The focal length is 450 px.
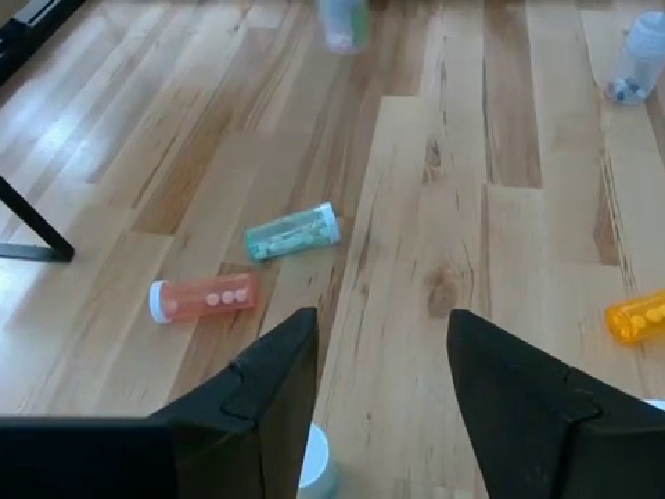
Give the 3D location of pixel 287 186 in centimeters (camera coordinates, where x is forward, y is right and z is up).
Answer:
(35.1, -3.5, 4.9)

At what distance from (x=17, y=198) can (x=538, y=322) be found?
328mm

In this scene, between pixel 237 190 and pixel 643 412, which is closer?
pixel 643 412

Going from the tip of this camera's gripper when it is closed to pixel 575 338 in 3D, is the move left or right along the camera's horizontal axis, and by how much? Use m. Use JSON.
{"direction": "right", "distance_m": 0.127}

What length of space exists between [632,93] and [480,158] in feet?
0.477

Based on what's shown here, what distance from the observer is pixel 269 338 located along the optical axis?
0.282 ft

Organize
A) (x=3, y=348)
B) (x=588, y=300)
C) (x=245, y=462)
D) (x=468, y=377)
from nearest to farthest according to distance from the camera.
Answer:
(x=245, y=462) < (x=468, y=377) < (x=588, y=300) < (x=3, y=348)

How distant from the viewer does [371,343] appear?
0.880 ft

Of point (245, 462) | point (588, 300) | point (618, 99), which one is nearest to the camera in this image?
point (245, 462)

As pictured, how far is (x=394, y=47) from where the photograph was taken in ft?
1.455

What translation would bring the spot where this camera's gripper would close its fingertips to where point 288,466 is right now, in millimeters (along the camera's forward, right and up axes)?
(-35, -22, -16)

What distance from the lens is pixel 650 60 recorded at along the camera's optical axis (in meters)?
0.330

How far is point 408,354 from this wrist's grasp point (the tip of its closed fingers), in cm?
16.1

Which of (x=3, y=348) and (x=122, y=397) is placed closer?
(x=122, y=397)

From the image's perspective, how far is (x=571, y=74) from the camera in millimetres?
391

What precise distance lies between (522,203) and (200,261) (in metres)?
0.232

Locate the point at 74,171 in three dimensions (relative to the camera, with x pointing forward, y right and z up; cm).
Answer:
(39.0, -22.1, 6.7)

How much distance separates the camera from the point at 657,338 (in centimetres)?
24.7

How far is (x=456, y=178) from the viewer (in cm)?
33.5

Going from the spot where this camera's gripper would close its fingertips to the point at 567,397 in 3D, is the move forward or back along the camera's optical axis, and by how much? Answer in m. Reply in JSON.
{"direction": "back", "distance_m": 0.045}

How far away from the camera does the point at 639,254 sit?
279 mm

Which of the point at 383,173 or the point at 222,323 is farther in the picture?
the point at 383,173

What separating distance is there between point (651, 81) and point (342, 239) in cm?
28.0

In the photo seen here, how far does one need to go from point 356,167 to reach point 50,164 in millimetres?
269

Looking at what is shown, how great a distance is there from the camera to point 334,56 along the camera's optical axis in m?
0.447

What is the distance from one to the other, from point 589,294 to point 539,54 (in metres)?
0.258

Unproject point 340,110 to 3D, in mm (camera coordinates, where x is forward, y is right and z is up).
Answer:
(396, 7, 123)
